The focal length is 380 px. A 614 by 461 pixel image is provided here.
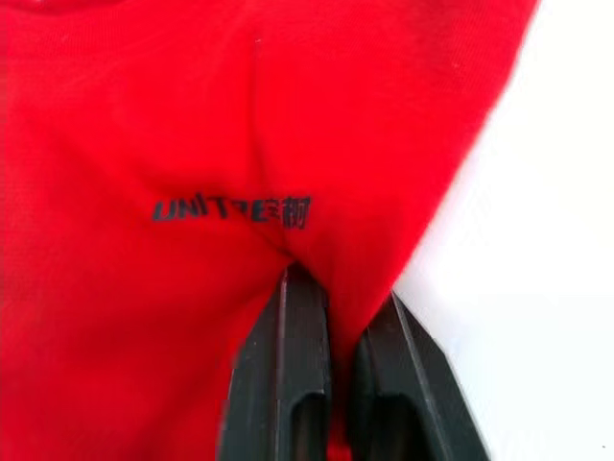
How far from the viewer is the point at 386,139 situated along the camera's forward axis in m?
0.069

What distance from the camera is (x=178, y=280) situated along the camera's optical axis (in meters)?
0.089

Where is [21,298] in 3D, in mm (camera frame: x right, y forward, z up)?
(-68, 89, -17)

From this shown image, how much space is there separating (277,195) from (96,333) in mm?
55

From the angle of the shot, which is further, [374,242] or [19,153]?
[19,153]

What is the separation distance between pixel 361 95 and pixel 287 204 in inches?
1.03

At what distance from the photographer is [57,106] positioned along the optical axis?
9.7 centimetres

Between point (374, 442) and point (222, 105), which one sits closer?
point (374, 442)

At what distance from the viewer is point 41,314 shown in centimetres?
8.8

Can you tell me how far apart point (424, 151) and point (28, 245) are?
9.3 centimetres

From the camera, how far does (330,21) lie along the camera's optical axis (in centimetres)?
7.8

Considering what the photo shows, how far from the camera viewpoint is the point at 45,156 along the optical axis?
0.093m

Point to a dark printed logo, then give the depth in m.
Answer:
(229, 208), 0.088 m

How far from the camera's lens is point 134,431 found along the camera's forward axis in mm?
84

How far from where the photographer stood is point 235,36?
8.7 centimetres

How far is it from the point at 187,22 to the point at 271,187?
50 millimetres

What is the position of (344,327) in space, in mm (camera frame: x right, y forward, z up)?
(7, 66, -18)
